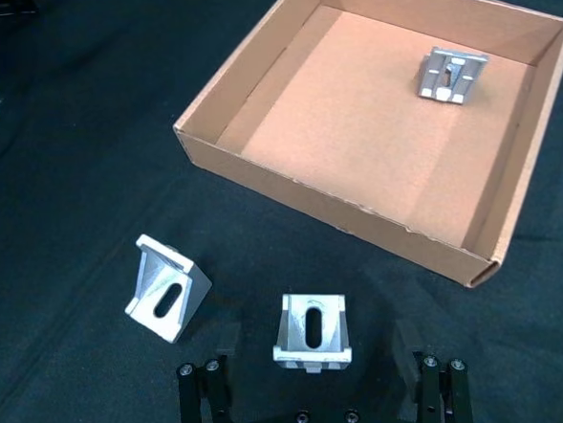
### How far back from the lens is the point at 378,397?
roughly 0.194 m

### Depth estimate for the box at 366,129, please.
roughly 0.270 m

### What's the depth to the point at 205,282?
roughly 0.215 m

### Say whether the point at 3,397 sits closer to the lens than the point at 368,7 does.
yes

### nearer the camera? the point at 315,351 or the point at 535,37
the point at 315,351

